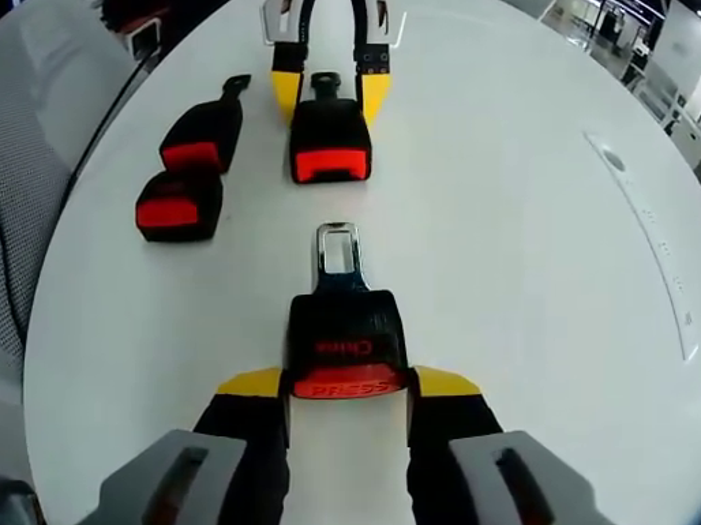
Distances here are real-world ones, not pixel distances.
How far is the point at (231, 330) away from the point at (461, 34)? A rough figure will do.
Roughly 573mm
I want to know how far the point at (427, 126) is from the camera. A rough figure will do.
Roughly 226mm
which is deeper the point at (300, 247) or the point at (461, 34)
The point at (461, 34)
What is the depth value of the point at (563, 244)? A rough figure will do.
Roughly 175mm
